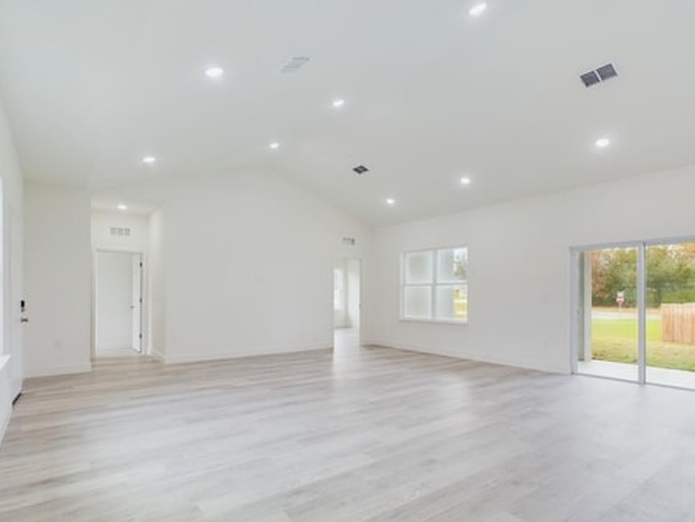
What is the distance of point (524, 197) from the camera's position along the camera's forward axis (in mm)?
6655

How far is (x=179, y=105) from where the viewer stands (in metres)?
4.22

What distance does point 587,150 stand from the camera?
5.18 m

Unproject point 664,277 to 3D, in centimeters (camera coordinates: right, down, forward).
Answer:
(392, 23, 530)

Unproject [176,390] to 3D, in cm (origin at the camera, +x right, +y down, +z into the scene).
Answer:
(-198, 151, 492)

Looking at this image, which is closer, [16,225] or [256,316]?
[16,225]

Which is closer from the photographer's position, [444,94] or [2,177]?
[2,177]

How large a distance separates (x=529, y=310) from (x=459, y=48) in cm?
405

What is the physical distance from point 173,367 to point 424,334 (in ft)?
14.8

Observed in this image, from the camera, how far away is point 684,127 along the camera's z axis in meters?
4.47

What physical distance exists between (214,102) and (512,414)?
4.11 m

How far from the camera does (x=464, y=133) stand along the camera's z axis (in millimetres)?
5449

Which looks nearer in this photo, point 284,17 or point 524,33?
point 284,17

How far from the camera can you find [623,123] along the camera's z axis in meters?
4.63

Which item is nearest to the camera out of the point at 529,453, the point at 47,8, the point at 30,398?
the point at 47,8

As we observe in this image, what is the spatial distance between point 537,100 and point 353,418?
3697 mm

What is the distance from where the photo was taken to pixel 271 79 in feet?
13.1

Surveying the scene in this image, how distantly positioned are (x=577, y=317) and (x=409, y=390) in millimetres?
2894

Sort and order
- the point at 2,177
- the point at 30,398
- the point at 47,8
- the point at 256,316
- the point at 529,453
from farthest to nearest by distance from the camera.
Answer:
the point at 256,316 → the point at 30,398 → the point at 2,177 → the point at 529,453 → the point at 47,8

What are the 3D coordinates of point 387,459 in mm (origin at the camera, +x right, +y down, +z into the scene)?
(276, 1372, 2873)

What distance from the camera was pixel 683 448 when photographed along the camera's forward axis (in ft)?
10.2

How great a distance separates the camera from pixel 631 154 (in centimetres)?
509

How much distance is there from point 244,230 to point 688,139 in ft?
20.8
